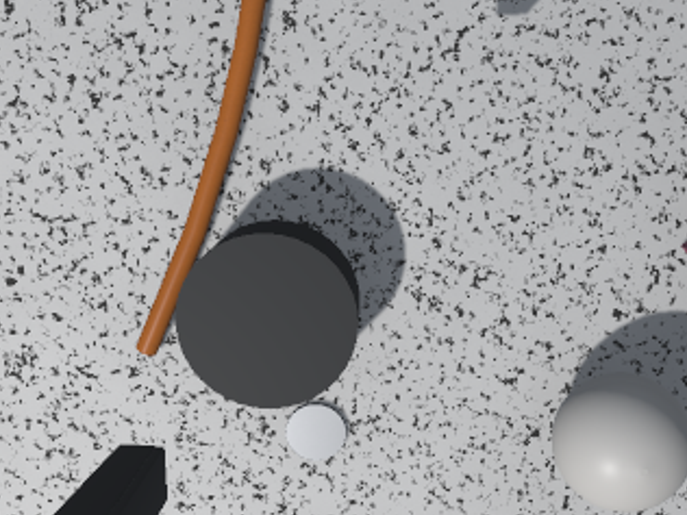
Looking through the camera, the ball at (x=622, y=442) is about 220 millimetres away.
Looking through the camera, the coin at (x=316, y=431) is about 264 millimetres away.
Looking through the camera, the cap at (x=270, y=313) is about 231 millimetres away.
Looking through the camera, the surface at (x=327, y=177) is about 250 millimetres away.
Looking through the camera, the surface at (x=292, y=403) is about 236 millimetres away.
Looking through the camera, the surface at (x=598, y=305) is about 254 millimetres away.
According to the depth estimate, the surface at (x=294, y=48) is 243 millimetres from the camera.
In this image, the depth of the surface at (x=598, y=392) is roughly 232 millimetres.
